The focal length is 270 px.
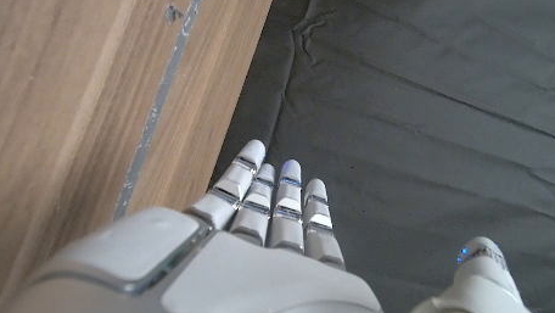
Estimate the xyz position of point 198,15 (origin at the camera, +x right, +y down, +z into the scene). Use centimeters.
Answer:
(-7.6, -12.9, 30.1)

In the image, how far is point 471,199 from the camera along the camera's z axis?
528 millimetres

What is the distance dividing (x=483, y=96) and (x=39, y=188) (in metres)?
0.713

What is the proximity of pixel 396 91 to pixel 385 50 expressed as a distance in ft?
0.270

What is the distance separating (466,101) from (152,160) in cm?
60.5

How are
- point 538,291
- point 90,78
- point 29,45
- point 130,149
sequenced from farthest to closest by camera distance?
point 538,291 → point 130,149 → point 90,78 → point 29,45

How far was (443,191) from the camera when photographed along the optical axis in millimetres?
530

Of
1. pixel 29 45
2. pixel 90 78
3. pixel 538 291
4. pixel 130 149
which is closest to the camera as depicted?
pixel 29 45

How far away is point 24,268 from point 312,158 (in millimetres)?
423

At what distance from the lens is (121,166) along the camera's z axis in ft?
0.803

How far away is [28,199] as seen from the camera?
17.1cm

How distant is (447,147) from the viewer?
1.769 ft

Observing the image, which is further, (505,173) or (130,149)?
(505,173)

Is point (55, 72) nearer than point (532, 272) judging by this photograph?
Yes

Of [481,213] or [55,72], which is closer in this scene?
[55,72]

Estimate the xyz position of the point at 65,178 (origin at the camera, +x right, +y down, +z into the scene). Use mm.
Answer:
(-133, 14, 191)

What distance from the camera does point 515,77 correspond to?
1.829ft

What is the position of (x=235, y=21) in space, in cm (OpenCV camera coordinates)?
(-5.4, -17.0, 40.4)

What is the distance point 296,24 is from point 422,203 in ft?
1.393

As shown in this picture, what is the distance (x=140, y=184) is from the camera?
284mm

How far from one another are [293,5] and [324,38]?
0.273 feet

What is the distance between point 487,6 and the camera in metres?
0.575

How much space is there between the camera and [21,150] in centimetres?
15.9
